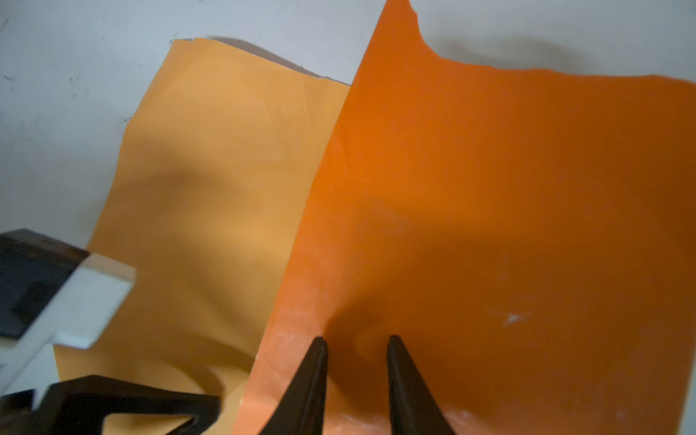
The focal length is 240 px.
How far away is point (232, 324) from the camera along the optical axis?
0.569 ft

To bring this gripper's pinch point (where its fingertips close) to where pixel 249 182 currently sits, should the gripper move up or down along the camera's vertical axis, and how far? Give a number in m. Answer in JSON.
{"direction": "up", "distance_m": 0.071}

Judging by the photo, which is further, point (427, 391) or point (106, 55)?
point (106, 55)

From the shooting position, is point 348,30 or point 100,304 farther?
point 348,30

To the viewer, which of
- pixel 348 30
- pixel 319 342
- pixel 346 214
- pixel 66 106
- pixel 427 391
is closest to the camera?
pixel 427 391

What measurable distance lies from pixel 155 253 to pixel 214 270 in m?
0.048

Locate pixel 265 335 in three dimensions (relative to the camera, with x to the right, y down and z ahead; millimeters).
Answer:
(-37, 47, 100)

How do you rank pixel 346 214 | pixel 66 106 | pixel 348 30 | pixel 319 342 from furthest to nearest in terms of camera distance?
1. pixel 66 106
2. pixel 348 30
3. pixel 346 214
4. pixel 319 342

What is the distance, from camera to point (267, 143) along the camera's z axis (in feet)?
0.578

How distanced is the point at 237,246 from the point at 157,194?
7.4 centimetres

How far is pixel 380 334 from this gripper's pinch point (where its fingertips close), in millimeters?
12

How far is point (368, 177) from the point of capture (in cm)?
11.3

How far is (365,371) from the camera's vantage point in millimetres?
93

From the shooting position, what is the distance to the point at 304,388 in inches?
2.66

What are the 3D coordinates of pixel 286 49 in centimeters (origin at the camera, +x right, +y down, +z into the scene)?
(-5.1, -11.2, 17.9)

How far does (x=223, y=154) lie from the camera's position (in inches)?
7.03

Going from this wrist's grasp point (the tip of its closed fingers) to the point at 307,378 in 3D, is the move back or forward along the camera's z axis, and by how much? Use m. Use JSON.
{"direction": "back", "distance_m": 0.023}

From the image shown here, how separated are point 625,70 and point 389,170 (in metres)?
0.181

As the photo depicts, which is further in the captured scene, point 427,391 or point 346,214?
point 346,214

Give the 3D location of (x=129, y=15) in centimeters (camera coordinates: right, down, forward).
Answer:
(-18.1, -14.7, 19.4)

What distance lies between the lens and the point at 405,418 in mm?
58

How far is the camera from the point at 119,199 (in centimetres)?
18.5

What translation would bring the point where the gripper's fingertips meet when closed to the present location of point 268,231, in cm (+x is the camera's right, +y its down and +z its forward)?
(-6.1, -3.8, 7.8)

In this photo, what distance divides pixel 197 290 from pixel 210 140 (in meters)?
0.103

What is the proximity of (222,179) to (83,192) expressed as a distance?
11.7 centimetres

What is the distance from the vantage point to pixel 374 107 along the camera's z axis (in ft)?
0.381

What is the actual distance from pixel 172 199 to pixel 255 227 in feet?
0.222
